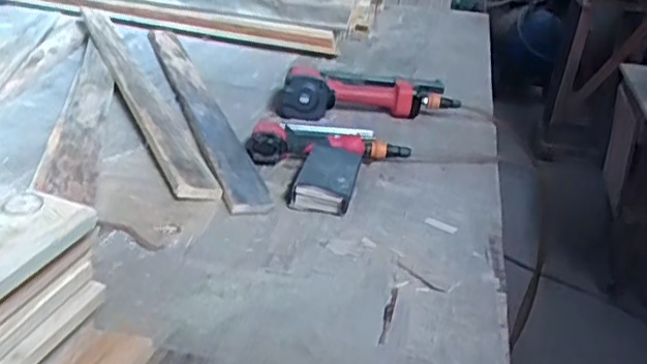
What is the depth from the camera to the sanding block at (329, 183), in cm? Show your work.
Edge pixels: (332, 146), (314, 211)
Physical span across the view ≈ 9.3 cm
Apparent span = √((332 − 314)² + (211 − 146)²) = 67 px
Focal length ≈ 660 px
Distance = focal length × physical span ÷ apparent span = 660 × 9.3 ÷ 67 = 91.6 cm
